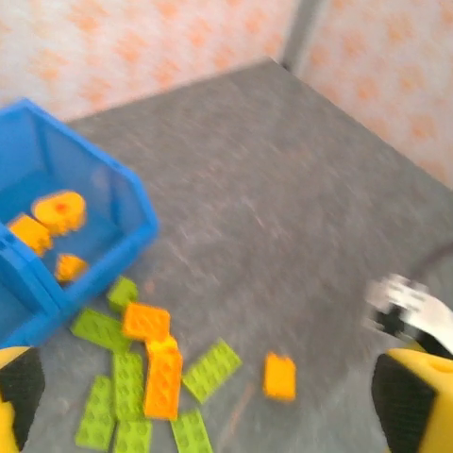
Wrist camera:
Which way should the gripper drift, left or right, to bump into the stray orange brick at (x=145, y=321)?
Left.
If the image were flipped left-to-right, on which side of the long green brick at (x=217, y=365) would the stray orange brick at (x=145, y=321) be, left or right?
Right.
